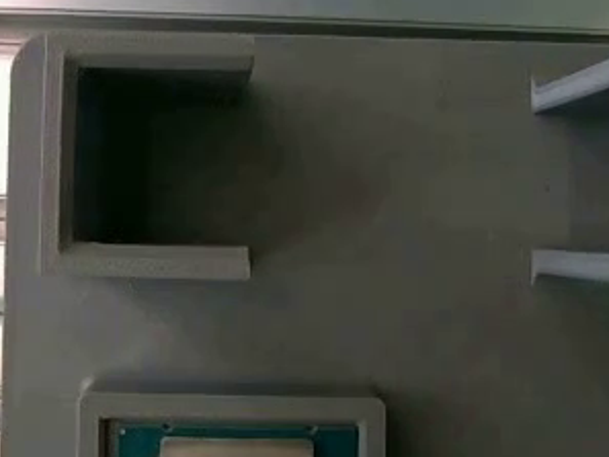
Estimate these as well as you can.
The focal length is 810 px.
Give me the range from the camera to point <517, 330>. roughly 17.3 centimeters
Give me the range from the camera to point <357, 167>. roughly 16.8 centimeters
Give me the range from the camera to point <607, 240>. roughly 17.5 centimeters
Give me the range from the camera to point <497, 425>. roughly 17.2 centimeters
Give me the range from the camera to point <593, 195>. roughly 17.4 centimeters
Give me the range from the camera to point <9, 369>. roughly 15.8 centimeters
